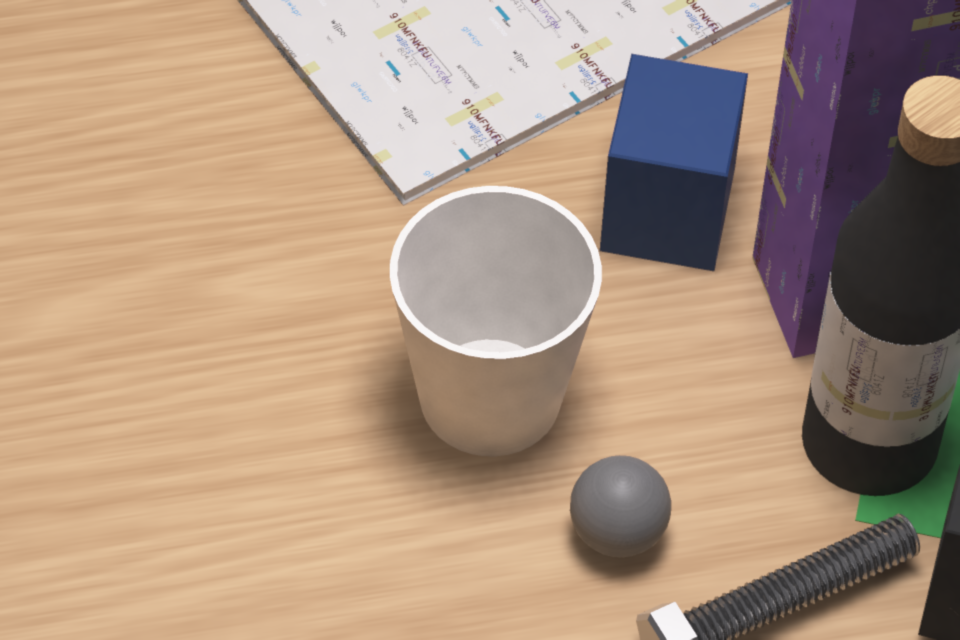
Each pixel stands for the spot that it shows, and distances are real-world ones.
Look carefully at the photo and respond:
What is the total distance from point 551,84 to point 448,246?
156 millimetres

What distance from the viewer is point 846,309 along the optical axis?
1.33 metres

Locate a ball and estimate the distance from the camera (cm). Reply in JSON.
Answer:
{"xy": [620, 506], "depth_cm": 136.7}

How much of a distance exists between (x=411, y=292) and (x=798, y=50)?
0.635 ft

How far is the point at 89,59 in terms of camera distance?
60.92 inches

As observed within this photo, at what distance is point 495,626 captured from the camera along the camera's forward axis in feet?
4.53

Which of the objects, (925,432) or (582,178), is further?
(582,178)

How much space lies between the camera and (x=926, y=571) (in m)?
1.40

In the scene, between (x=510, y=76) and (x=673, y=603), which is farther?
(x=510, y=76)

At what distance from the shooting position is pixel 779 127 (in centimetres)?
139.9

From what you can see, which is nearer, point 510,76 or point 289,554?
point 289,554

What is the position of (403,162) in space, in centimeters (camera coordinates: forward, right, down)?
(150.4, -3.5, -7.2)

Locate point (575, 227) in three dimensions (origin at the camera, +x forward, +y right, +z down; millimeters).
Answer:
(1381, 40, -39)

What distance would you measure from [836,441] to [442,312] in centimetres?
17.9

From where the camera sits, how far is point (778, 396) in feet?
4.75

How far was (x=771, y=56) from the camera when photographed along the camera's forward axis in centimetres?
155.7

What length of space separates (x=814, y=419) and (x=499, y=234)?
155 millimetres

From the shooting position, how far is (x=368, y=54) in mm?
1540

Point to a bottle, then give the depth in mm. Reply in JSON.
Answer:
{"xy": [893, 312], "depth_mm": 1307}
